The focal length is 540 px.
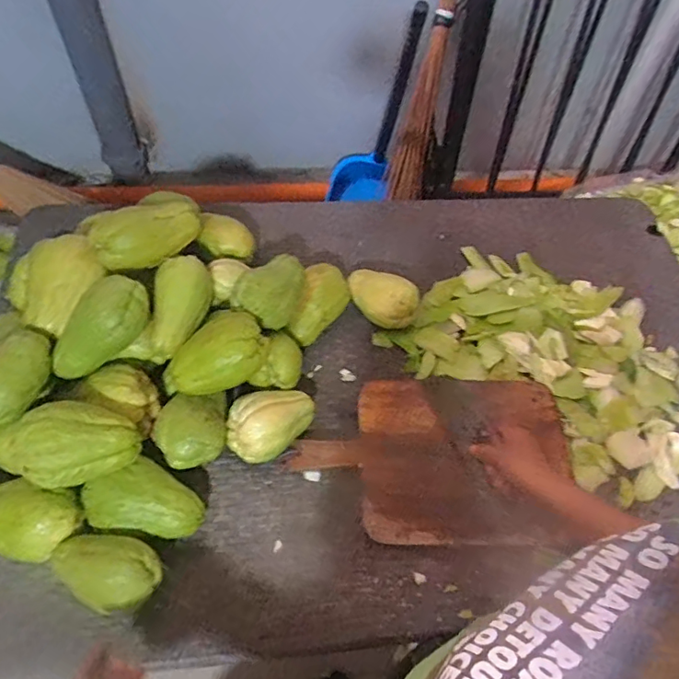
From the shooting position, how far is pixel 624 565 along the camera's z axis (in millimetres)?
304

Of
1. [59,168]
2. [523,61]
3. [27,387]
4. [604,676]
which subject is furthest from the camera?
[59,168]

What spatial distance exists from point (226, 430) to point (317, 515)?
0.546 ft

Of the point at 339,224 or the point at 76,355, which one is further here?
the point at 339,224

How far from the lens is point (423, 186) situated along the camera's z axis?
4.848 feet

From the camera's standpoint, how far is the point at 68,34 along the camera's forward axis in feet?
3.721

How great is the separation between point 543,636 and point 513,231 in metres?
0.916

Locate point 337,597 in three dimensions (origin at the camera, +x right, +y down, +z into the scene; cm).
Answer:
(-0.3, 32.0, 66.4)

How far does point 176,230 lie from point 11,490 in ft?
1.255

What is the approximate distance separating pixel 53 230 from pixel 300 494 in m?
0.627

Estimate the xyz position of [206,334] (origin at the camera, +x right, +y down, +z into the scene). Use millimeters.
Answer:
(-167, -6, 674)

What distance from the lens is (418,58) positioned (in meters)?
1.150

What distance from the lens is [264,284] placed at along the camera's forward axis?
2.394 ft

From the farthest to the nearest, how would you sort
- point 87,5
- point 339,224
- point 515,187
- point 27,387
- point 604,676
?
point 515,187, point 87,5, point 339,224, point 27,387, point 604,676

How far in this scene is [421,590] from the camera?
2.193 ft

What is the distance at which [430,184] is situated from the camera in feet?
4.814

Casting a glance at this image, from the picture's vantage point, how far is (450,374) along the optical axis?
2.716 ft

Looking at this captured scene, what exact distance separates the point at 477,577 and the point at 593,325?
0.423 meters

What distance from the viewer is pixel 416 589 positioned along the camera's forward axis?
66.9 centimetres

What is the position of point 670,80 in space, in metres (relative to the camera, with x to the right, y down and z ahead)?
(0.891, -0.697, 1.442)

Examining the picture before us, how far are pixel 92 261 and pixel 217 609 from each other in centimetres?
47.5

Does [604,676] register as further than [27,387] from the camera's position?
No
